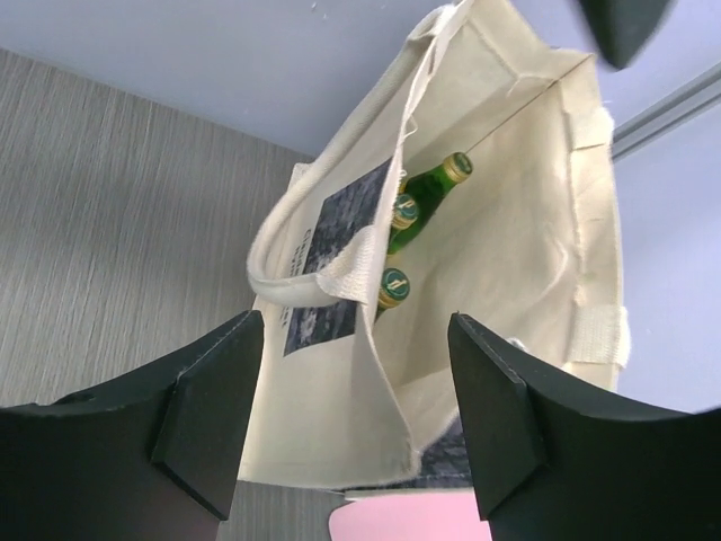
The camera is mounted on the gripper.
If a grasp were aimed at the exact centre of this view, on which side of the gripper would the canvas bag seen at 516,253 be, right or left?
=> right
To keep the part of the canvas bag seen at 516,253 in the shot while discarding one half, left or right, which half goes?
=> left
